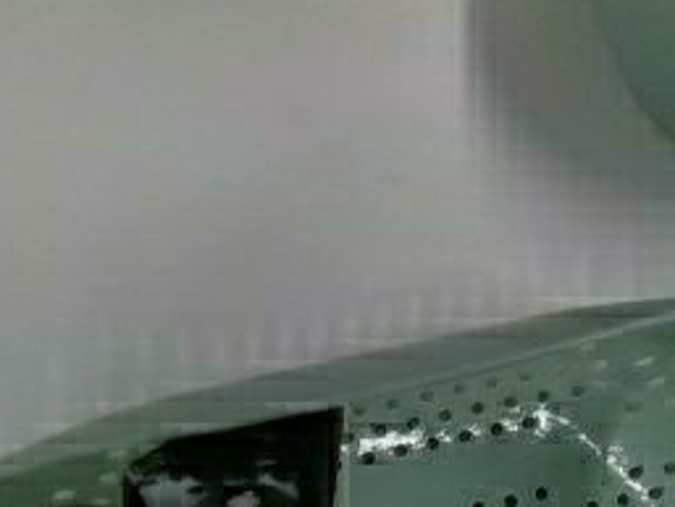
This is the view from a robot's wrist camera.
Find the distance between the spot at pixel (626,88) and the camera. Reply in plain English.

Roughly 24.4 centimeters from the viewpoint.

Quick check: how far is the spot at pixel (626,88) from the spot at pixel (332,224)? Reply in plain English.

It comes to 10.0 centimeters.

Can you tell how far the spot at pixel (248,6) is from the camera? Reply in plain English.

The camera is 23.1 centimeters from the spot at pixel (248,6).

